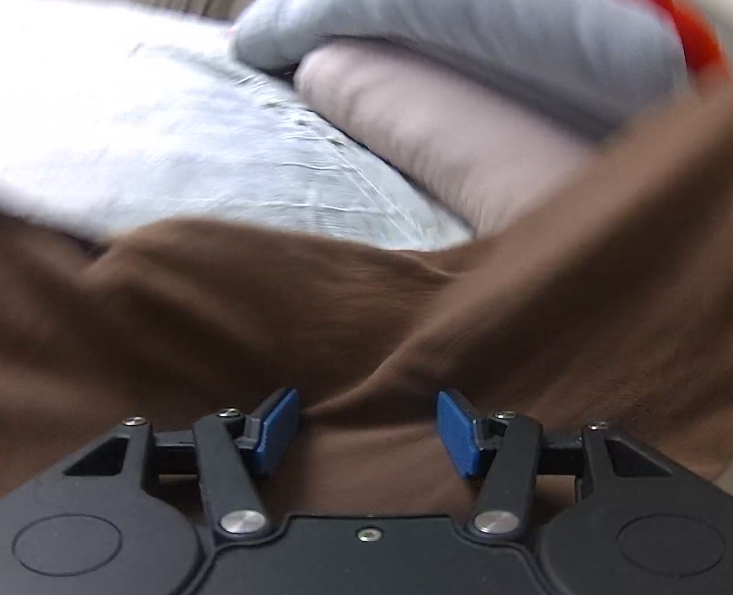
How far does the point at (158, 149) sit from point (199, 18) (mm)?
It's about 2047 mm.
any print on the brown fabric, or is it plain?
It's plain brown with soft folds and no visible print.
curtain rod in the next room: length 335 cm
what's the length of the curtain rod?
335 cm
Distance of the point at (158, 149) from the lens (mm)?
I'd estimate 274 mm.
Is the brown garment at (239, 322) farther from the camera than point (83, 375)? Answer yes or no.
yes
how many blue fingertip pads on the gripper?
There are two blue pads.
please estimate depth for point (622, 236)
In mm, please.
116 mm, roughly.
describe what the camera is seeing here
A black gripper is held open in front of rumpled brown fabric, with pale blue-white fabric and rolled or folded grey and pinkish cloth behind it.
